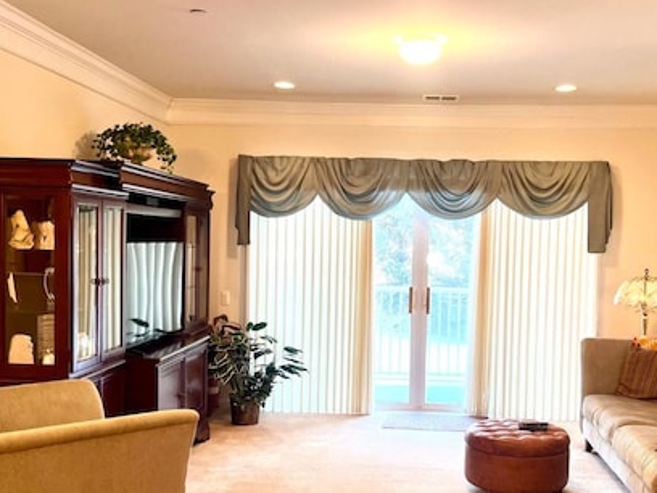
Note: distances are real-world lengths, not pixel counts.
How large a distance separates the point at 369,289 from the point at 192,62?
242cm

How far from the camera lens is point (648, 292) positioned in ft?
17.4

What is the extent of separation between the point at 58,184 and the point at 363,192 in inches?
109

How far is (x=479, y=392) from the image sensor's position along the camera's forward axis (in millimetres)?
6320

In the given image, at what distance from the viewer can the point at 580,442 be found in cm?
548

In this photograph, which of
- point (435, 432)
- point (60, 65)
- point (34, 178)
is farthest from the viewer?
point (435, 432)

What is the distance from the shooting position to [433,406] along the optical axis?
21.3ft

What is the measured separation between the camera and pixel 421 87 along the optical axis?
5.63 metres

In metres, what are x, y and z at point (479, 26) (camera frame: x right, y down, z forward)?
(0.79, -1.15, 3.96)

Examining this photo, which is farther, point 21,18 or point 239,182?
point 239,182

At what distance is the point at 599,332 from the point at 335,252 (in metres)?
2.32

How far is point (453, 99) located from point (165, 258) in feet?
8.32

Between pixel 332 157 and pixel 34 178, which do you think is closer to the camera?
pixel 34 178

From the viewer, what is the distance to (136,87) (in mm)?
5763

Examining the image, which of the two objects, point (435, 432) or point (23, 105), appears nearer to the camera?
point (23, 105)

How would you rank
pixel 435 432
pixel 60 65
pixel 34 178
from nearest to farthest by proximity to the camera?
pixel 34 178, pixel 60 65, pixel 435 432

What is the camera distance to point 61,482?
274 cm

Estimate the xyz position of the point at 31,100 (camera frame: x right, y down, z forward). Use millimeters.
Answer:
(-1666, -818, 4480)

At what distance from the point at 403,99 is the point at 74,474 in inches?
164

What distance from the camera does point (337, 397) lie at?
21.3ft

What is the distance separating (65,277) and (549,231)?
3882mm

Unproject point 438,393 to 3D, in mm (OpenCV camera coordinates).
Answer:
(972, 1298, 6558)

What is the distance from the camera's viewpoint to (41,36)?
4413mm
